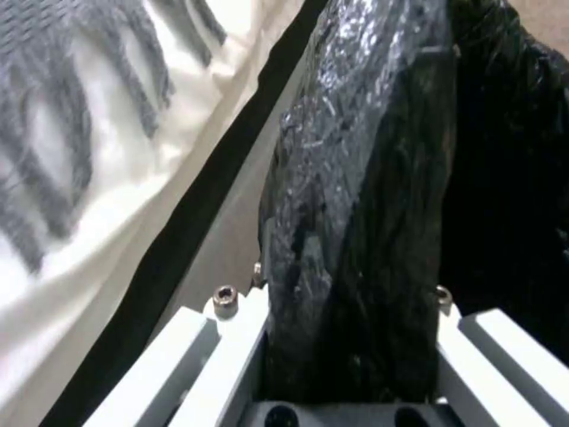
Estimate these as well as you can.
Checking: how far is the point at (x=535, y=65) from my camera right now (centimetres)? 16.2 centimetres.
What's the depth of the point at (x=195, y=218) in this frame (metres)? 0.419 metres.
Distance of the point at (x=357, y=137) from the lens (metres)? 0.063 metres.
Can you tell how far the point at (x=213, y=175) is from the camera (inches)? 17.6 inches.
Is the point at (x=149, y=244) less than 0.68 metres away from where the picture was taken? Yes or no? Yes.
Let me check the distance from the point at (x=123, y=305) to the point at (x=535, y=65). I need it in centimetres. 38.6 centimetres.
